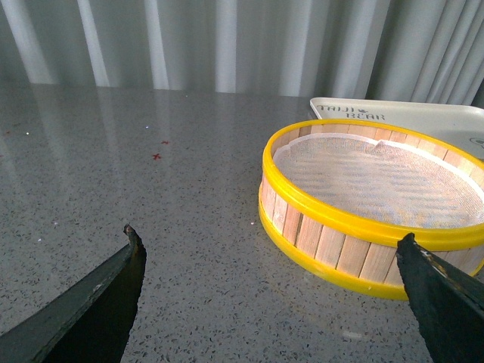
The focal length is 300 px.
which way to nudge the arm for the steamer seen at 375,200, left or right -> right
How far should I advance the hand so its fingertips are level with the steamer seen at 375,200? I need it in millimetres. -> 172
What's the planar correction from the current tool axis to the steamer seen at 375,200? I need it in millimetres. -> 124 right / 92 down
